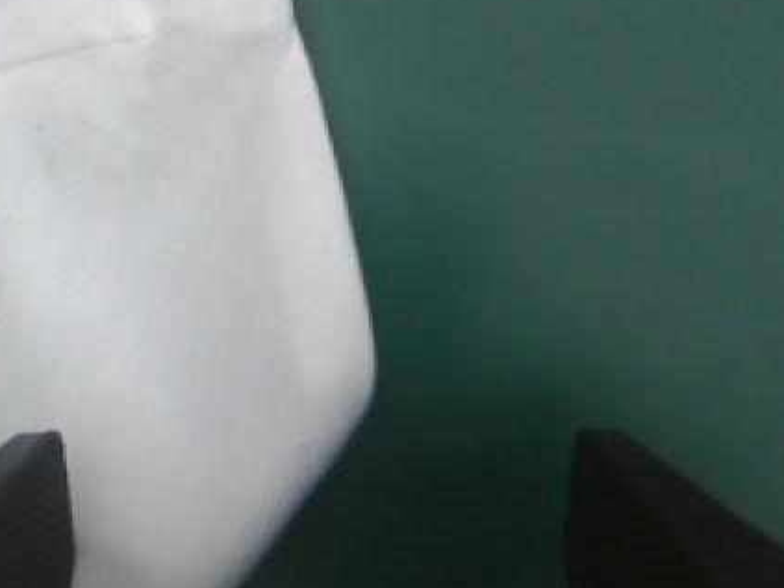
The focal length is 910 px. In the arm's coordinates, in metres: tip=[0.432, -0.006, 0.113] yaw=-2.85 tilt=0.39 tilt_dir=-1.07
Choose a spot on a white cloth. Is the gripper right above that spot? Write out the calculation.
White cloth: at (26, 191)
Where the gripper would land: (323, 455)
Offset right in the picture ≈ -0.050 m
Offset up in the picture ≈ 0.042 m
Picture right, in the arm's axes = (cos(yaw), sin(yaw)) = (cos(-2.85), sin(-2.85)) = (-0.958, -0.287)
Picture up, in the arm's axes = (-sin(yaw), cos(yaw)) = (0.287, -0.958)
Move = offset right · picture right + offset up · picture up = -0.050 · (-0.958, -0.287) + 0.042 · (0.287, -0.958) = (0.060, -0.026) m
New position = tip + move = (0.432, -0.006) + (0.060, -0.026) = (0.492, -0.032) m
Distance to move = √(0.060² + (-0.026)²) = 0.065 m
Lined up (within 0.02 m)? 0.065 ≥ 0.02, so no
